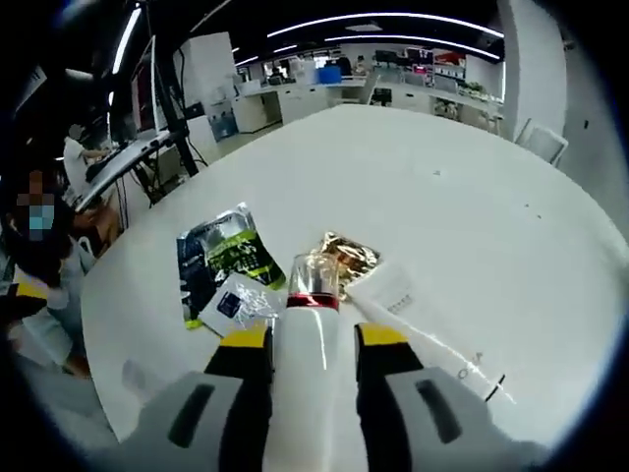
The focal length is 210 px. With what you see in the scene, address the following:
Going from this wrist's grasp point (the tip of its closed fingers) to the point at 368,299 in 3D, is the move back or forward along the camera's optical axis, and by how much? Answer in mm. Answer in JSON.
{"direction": "forward", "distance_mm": 41}

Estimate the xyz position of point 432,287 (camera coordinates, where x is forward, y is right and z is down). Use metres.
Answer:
(0.166, 0.112, 0.050)

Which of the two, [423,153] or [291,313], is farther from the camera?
[423,153]

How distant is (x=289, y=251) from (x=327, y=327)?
0.113 metres

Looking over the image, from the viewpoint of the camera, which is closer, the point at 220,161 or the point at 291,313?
the point at 291,313

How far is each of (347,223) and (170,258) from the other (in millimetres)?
242

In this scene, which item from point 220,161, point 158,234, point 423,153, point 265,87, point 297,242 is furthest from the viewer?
point 265,87

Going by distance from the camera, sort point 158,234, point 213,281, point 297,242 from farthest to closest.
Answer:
point 158,234 → point 297,242 → point 213,281

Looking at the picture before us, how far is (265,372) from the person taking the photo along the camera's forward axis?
69 millimetres

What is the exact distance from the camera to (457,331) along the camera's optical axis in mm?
130

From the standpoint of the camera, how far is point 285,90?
7.356ft

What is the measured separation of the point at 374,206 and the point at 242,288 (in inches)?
7.38

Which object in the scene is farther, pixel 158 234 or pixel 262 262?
pixel 158 234

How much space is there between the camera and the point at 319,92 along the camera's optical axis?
203.7cm

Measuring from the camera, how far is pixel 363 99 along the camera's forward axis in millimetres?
1623

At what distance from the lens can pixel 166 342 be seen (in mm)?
149

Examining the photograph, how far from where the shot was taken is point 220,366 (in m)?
0.064

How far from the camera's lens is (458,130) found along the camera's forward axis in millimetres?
509

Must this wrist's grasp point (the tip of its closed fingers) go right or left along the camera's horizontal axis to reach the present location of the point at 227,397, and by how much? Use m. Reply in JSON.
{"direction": "left", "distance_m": 0.039}

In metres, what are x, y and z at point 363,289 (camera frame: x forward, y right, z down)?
(0.175, 0.044, 0.049)

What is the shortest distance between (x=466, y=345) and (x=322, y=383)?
0.125 meters

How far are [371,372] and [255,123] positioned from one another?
149.02 inches

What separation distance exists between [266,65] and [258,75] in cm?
33.8

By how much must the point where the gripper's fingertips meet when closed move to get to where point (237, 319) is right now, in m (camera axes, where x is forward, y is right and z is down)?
(0.037, -0.079, 0.020)

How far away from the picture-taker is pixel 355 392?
11.5cm

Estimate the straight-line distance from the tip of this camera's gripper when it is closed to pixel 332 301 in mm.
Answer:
14

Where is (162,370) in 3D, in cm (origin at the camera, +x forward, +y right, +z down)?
(12.7, -14.6, 13.2)
